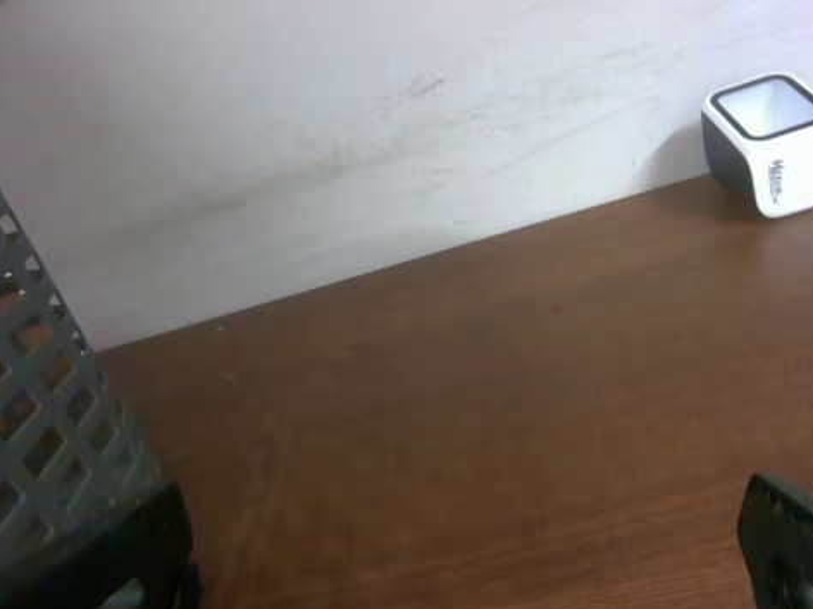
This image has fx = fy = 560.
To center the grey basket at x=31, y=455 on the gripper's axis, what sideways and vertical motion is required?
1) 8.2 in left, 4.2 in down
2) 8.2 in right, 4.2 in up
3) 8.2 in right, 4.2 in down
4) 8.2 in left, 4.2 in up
1
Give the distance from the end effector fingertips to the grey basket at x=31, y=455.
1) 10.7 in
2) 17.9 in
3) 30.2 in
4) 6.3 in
1
